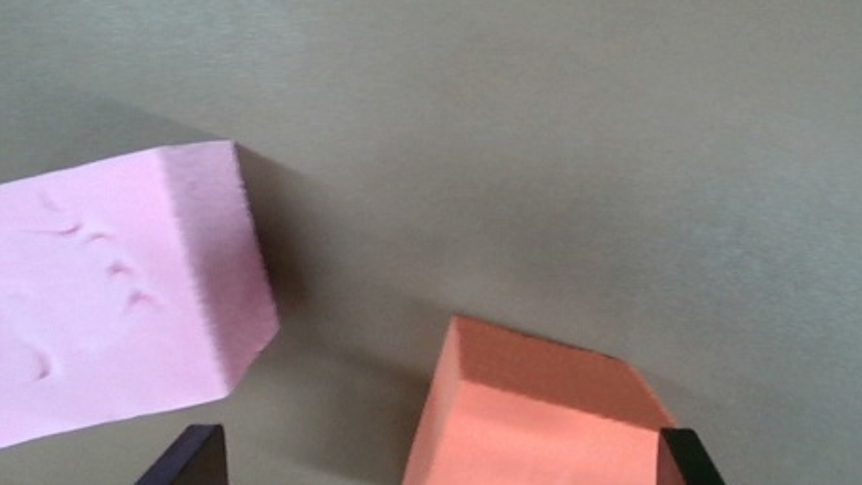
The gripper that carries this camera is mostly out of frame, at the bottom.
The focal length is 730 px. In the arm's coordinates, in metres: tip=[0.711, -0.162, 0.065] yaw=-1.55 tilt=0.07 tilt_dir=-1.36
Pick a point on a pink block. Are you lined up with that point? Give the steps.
Pink block: at (97, 293)
Spot straight below the gripper: (440, 452)
Offset right in the picture ≈ -0.077 m
Offset up in the picture ≈ 0.042 m
Picture right, in the arm's axes = (cos(yaw), sin(yaw)) = (cos(-1.55), sin(-1.55)) = (0.021, -1.000)
Picture up, in the arm's axes = (-sin(yaw), cos(yaw)) = (1.000, 0.021)
Move = offset right * picture right + offset up * picture up = -0.077 * (0.021, -1.000) + 0.042 * (1.000, 0.021) = (0.040, 0.078) m
New position = tip + move = (0.711, -0.162) + (0.040, 0.078) = (0.751, -0.084) m
Length of the move = sqrt(0.040^2 + 0.078^2) = 0.088 m
Lined up (within 0.02 m)? 0.088 >= 0.02, so no
